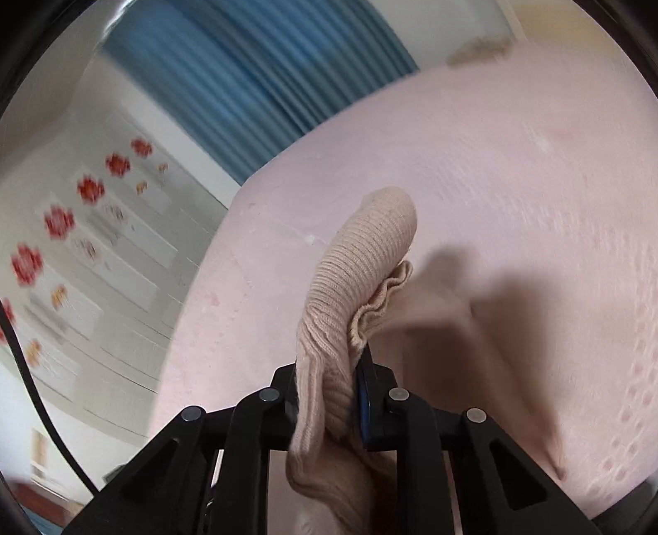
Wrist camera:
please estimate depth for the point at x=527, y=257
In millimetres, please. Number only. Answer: 264
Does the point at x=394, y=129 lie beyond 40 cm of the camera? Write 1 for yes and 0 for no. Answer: 1
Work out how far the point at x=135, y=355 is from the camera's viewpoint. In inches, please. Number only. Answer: 45.8
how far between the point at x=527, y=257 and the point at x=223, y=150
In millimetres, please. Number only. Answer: 2368
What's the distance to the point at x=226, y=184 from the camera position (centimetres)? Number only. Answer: 230.5
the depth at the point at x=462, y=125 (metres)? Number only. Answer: 0.537
